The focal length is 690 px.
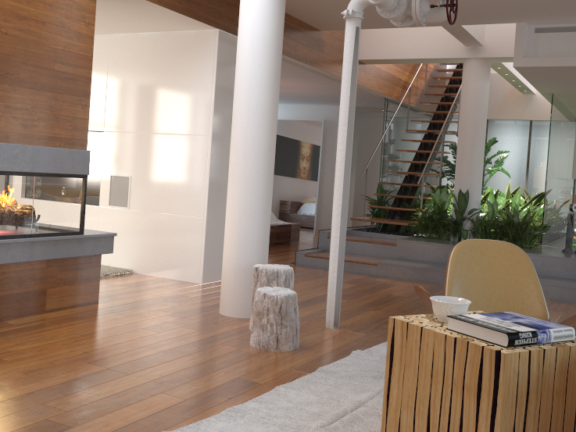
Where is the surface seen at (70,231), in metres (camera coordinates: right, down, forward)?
(-1.48, 0.11, 4.73)

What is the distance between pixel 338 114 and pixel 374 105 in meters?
0.75

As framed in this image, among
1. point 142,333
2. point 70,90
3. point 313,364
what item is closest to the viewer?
point 313,364

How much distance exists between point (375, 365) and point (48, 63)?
2767 mm

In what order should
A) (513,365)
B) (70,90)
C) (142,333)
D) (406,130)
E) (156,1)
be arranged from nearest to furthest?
(513,365)
(142,333)
(70,90)
(156,1)
(406,130)

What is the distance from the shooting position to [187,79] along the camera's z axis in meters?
6.25

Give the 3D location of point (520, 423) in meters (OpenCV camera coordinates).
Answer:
(0.74, 0.66, 2.23)

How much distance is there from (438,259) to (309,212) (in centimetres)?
508

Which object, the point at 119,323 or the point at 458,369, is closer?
the point at 458,369

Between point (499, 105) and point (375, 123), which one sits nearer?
point (499, 105)

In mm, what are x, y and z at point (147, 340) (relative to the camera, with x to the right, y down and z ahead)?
(-825, 727, 4093)

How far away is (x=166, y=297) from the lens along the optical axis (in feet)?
17.9

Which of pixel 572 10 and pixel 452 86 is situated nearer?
pixel 572 10

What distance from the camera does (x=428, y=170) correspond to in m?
10.1

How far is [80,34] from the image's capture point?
4637 mm

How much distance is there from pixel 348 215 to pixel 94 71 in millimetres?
7039

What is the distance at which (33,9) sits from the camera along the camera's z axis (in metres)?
4.27

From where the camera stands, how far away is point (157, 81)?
21.0 ft

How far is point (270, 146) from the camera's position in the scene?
4.88 meters

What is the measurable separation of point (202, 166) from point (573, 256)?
4056mm

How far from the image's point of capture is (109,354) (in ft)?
12.3

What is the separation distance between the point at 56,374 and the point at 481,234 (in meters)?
5.94

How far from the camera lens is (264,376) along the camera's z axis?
139 inches
